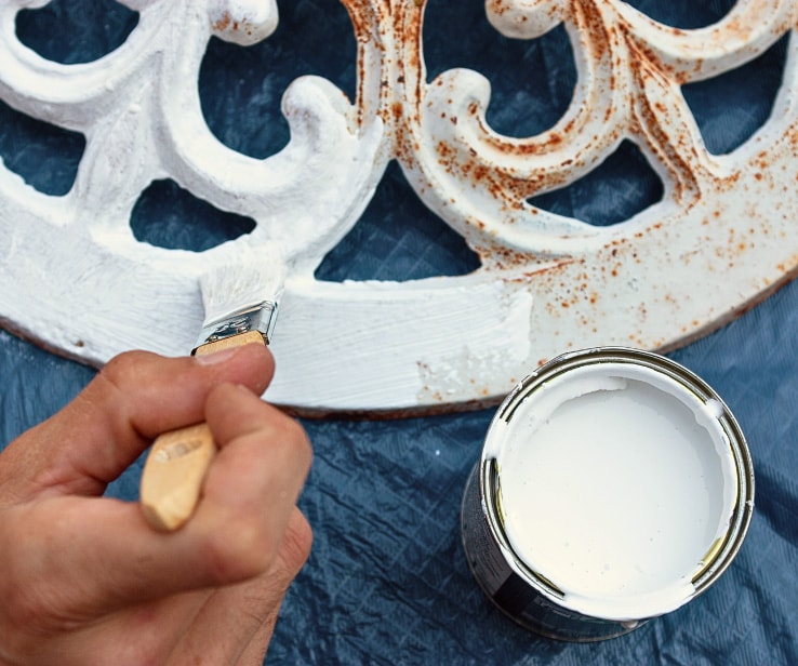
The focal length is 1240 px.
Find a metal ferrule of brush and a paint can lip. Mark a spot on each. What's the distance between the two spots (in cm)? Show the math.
Metal ferrule of brush: pixel (241, 323), depth: about 49.3 cm
Paint can lip: pixel (736, 464), depth: about 45.6 cm
Gap in the image plane: about 19.5 cm
Depth gap = 49.3 - 45.6 = 3.7 cm
Distance = sqrt(gap in the image plane^2 + depth gap^2) = sqrt(19.5^2 + 3.7^2) = 19.8 cm
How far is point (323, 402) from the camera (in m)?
0.532
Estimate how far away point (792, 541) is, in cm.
54.3
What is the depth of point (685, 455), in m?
0.471
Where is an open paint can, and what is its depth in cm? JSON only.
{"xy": [606, 494], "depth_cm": 46.9}
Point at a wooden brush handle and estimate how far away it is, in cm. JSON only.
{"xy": [181, 461], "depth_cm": 36.3}
